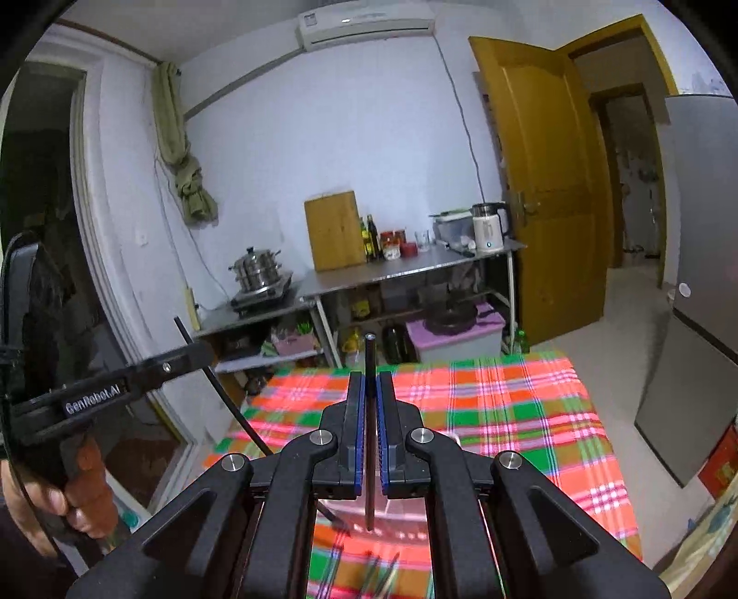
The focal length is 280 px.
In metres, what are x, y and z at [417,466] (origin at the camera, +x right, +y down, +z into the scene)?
(0.014, 0.044, 0.070)

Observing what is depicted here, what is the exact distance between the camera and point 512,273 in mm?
1362

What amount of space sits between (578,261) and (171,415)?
257.7 cm

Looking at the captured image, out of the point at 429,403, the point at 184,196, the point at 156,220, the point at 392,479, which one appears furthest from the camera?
the point at 184,196

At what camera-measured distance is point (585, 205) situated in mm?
1315

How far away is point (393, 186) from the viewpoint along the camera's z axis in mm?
1600

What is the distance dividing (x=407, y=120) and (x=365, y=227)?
74.7cm

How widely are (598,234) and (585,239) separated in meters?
0.157

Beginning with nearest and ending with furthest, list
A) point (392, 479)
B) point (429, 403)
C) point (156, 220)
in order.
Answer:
point (392, 479)
point (429, 403)
point (156, 220)

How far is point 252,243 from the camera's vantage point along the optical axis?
1.685 m

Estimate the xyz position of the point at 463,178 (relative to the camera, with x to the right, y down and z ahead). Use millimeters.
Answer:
(609, -828, 1585)

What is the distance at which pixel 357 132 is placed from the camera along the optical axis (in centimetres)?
147.4

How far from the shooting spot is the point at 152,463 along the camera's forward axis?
1.185 m

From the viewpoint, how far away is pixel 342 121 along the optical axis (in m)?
1.444

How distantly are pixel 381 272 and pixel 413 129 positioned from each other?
940 mm

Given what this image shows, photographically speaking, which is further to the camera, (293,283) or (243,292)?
(293,283)

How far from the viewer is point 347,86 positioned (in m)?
1.351

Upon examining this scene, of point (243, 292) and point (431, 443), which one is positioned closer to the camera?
point (431, 443)

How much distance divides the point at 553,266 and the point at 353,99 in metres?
1.591

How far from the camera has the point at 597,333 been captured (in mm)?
1518

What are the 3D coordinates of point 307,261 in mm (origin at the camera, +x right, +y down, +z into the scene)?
(-371, -304, 1751)

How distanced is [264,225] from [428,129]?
119.1cm
